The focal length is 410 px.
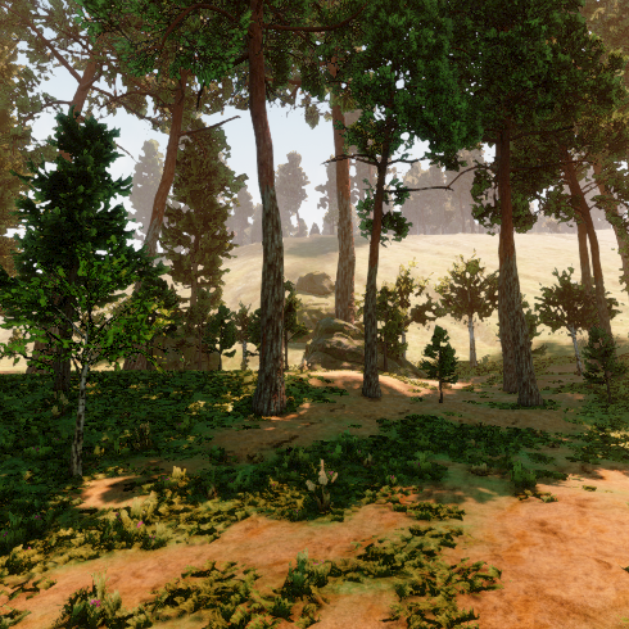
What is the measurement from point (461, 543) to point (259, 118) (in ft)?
52.5

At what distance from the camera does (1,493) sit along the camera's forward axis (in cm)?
933

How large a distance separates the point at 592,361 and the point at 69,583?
33.1 meters

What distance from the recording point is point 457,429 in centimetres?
1586

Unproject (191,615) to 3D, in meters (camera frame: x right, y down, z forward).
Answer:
(-1.41, 3.48, 5.23)

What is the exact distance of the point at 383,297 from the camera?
28199mm

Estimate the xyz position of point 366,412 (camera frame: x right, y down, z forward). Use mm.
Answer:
(2117, 3836, 16739)

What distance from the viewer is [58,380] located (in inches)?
639

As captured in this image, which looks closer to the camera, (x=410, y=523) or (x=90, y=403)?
(x=410, y=523)

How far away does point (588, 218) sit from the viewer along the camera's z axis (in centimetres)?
2499

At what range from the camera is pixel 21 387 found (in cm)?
1657

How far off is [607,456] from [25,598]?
14.9 meters

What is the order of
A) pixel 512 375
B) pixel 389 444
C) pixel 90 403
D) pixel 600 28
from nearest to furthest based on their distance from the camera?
pixel 389 444 → pixel 90 403 → pixel 512 375 → pixel 600 28

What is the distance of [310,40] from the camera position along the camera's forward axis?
20.6 metres

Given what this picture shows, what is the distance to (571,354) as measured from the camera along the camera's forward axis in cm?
3380

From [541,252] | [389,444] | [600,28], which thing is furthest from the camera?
[541,252]

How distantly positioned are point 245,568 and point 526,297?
52704 mm

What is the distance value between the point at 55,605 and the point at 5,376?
707 inches

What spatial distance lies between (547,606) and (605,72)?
2452 centimetres

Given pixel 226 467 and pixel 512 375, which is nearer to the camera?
pixel 226 467

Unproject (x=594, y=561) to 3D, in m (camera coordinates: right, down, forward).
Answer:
(3.74, 3.25, 5.65)

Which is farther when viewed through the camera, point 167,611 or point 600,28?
point 600,28

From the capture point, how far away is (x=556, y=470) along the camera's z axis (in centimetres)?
1126
